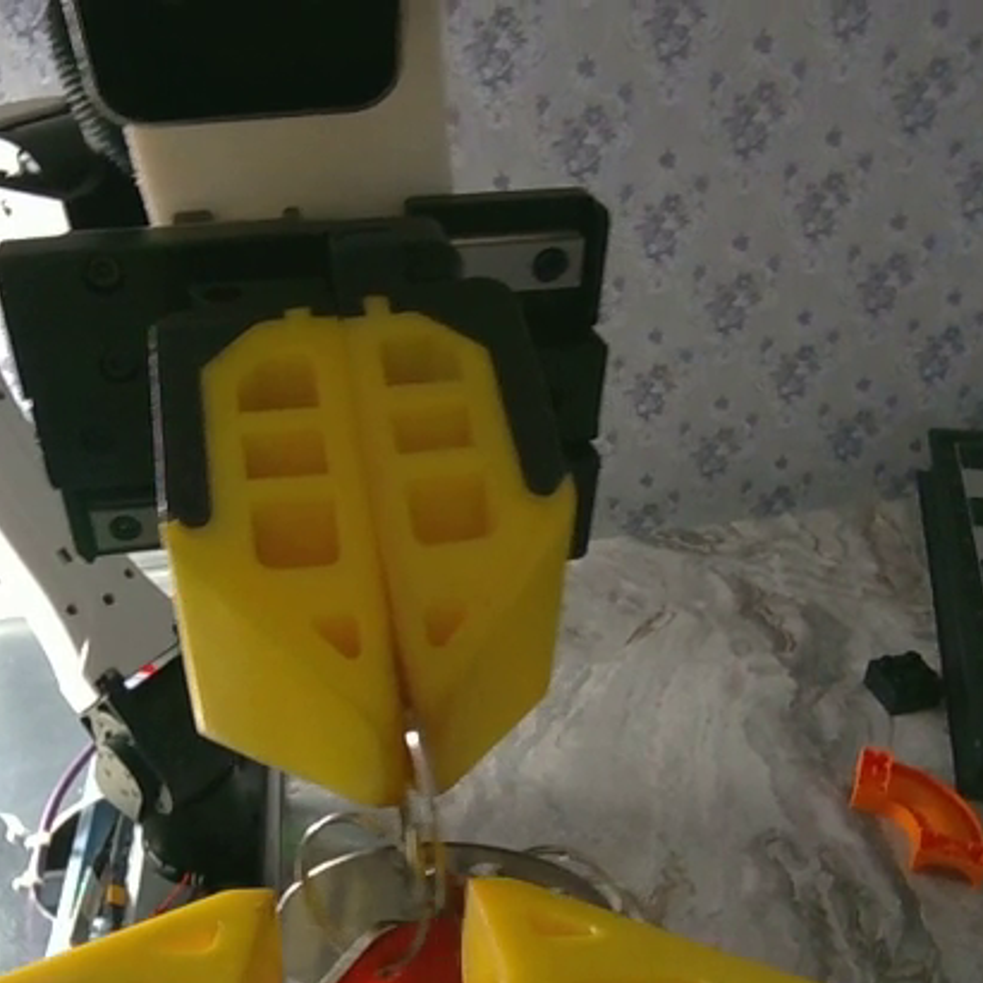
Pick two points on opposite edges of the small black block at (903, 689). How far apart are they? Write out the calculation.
True span ≈ 3.5 cm
Edge pixels: (897, 656), (908, 712)
Span in pixels = √((908 - 897)² + (712 - 656)²) = 57 px
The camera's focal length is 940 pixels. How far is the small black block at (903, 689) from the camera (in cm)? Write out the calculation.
Depth = focal length × true span / span in pixels = 940 × 3.5 / 57 = 57.7 cm
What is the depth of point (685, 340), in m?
0.725
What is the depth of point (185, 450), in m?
0.116
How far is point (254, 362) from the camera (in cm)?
12.4
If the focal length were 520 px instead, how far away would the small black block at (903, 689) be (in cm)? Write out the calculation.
Depth = focal length × true span / span in pixels = 520 × 3.5 / 57 = 31.9 cm
